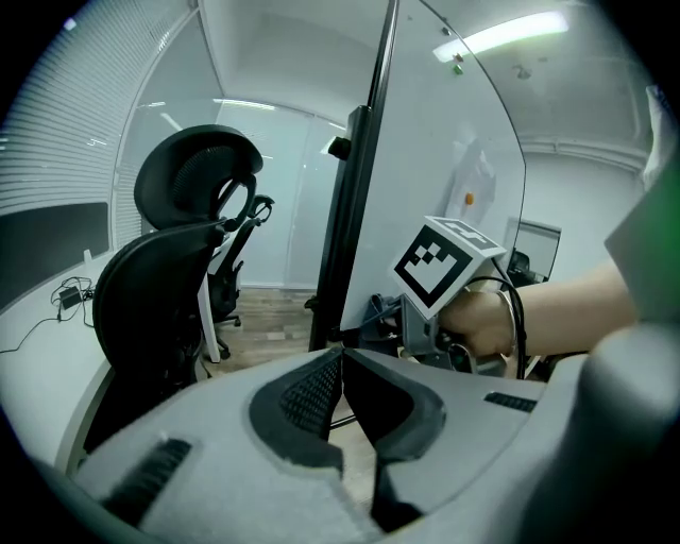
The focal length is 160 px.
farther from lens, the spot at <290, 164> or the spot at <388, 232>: spot at <290, 164>
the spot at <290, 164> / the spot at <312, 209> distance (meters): 0.62
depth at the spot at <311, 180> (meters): 1.81
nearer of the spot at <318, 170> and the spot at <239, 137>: spot at <239, 137>
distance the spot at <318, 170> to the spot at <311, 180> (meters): 0.15
